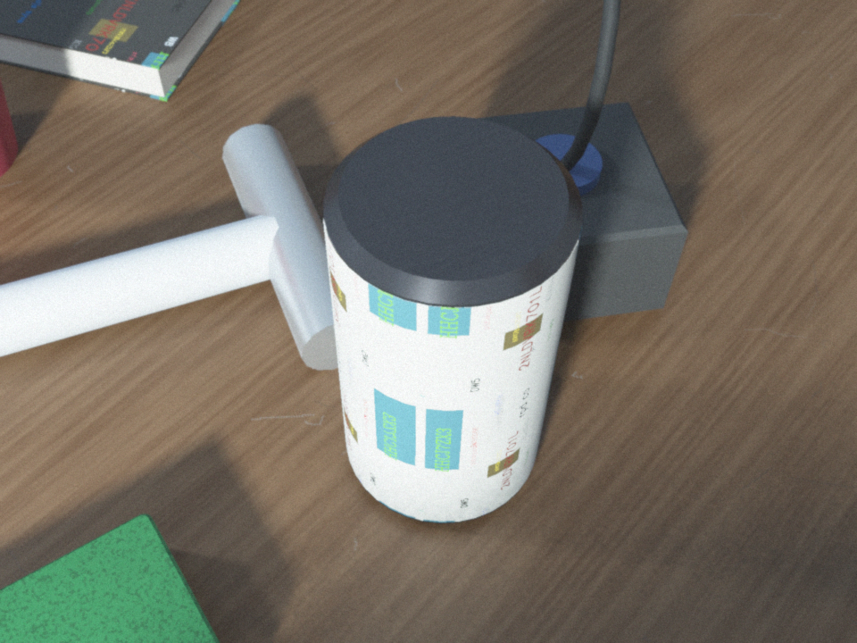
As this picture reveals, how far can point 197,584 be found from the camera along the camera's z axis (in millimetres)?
311

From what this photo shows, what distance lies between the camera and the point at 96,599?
0.926ft

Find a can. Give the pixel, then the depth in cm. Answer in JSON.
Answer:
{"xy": [448, 309], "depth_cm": 23.1}

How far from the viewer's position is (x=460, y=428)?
27.4 cm

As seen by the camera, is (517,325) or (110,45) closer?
(517,325)

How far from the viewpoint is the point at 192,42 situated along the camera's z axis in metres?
0.466

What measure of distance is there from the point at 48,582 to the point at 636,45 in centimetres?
35.8

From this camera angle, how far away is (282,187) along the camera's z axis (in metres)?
0.382

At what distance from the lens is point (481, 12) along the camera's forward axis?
0.498 meters

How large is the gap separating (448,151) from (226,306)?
0.153m

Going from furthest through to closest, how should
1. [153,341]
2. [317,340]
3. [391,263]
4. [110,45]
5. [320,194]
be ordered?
[110,45]
[320,194]
[153,341]
[317,340]
[391,263]

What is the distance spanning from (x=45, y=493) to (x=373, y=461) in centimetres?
11.5

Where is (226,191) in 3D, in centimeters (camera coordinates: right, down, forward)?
(-8.6, -5.5, 41.7)

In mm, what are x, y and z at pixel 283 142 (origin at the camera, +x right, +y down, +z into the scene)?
(-60, -74, 407)

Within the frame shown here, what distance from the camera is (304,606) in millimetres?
307

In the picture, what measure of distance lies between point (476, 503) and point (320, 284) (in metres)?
0.098

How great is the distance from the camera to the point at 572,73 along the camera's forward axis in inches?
18.45

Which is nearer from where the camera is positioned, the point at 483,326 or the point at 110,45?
the point at 483,326
